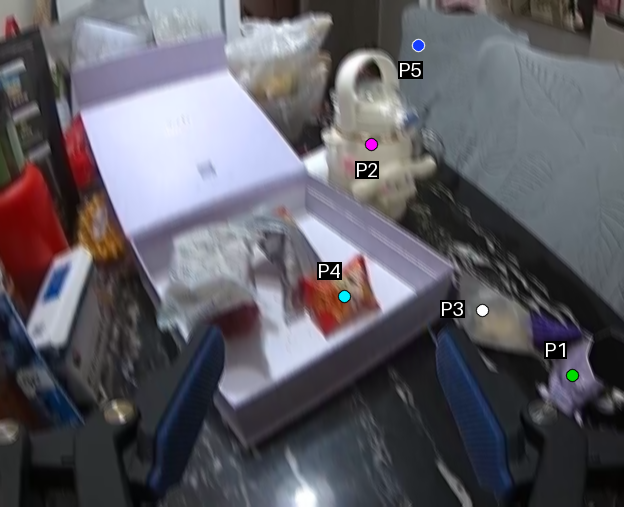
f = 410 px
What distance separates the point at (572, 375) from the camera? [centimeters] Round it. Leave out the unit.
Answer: 27
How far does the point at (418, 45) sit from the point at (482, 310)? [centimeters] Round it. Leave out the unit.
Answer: 91
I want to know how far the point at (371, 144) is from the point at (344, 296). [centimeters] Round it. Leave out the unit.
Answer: 16
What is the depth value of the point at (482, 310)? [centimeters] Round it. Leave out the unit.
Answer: 31
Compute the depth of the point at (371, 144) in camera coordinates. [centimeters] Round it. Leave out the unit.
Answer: 41
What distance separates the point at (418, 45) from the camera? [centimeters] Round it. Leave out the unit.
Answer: 97
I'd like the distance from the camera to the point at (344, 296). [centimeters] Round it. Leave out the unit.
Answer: 36
